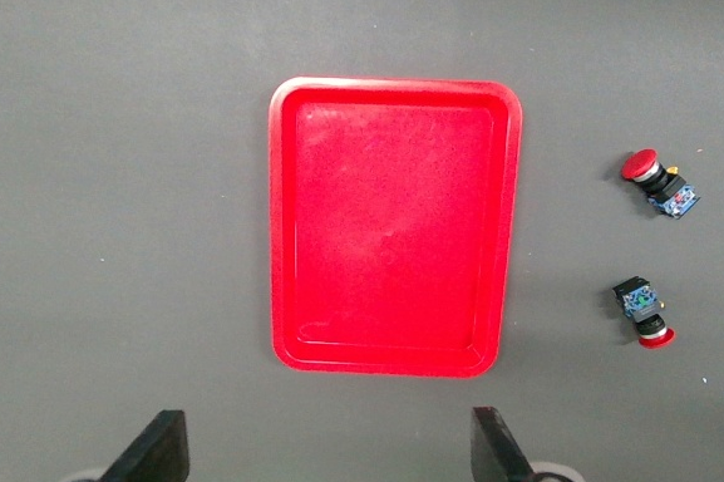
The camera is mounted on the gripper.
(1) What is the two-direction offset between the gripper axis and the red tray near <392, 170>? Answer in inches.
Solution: It's 1.7 in right and 4.9 in up in the gripper's frame.
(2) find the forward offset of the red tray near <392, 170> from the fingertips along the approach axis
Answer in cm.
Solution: About 39.3 cm.
